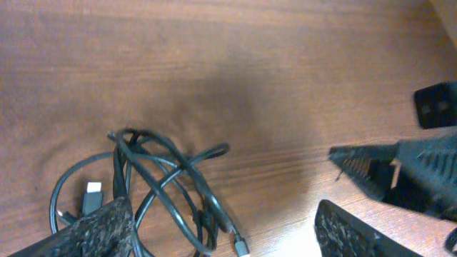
Q: Where does the small plug at (93, 200) sit, left or right, with respect to the gripper?
(A) left
(B) right
A: A
Q: If we only count the gripper's forward direction, how far is the small plug at (93, 200) from the fingertips?
(A) 9.5 inches
(B) 13.5 inches
(C) 6.6 inches
(D) 4.6 inches
A: D
